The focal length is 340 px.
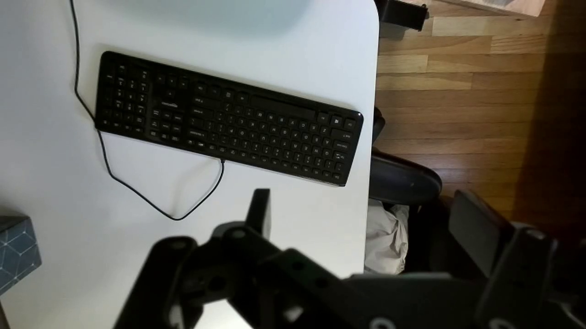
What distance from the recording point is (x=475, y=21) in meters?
1.17

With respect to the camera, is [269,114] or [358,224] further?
[358,224]

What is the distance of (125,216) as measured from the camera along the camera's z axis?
2.171ft

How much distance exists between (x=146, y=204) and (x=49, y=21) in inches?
13.67

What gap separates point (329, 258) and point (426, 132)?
2.725ft

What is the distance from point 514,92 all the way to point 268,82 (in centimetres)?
108.8

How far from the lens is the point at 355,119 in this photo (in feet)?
1.88

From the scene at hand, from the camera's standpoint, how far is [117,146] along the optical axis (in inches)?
24.22

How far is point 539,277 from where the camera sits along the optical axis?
0.09 m

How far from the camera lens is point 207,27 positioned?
549 mm

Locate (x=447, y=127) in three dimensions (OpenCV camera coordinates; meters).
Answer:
(0.582, -0.148, 1.294)

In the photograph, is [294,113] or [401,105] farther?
[401,105]

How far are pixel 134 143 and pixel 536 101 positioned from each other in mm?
1356

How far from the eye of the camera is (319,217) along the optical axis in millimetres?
646

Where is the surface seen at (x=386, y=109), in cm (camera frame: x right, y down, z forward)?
(34.6, -21.6, 128.7)

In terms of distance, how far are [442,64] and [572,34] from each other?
435 millimetres

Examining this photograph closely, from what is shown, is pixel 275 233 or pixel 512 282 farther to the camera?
pixel 275 233

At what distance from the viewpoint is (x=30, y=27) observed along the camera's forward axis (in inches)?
21.81

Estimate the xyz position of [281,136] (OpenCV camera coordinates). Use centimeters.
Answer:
(-2.5, -5.0, 58.7)

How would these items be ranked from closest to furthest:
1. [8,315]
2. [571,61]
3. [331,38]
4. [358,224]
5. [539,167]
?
[331,38], [358,224], [8,315], [571,61], [539,167]

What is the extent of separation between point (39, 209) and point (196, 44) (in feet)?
1.51

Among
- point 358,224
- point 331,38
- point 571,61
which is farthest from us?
point 571,61

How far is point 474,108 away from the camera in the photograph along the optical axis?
126.7 cm
